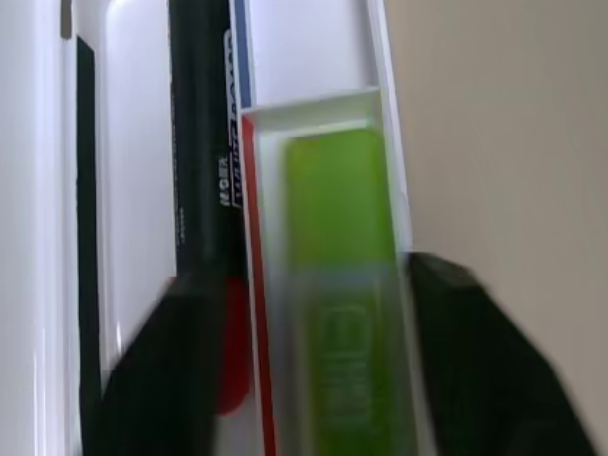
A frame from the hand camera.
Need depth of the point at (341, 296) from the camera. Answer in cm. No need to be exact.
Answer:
14
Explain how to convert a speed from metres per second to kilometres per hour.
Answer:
Multiply the speed in metres per second by 3.6.
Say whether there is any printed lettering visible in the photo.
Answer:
Yes, there is
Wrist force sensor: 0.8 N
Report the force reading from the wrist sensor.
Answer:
0.8 N
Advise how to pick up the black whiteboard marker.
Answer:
Grip it gently across the middle of its barrel and lift it straight up so it clears the walls beside it.
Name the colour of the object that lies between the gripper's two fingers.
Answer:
Green
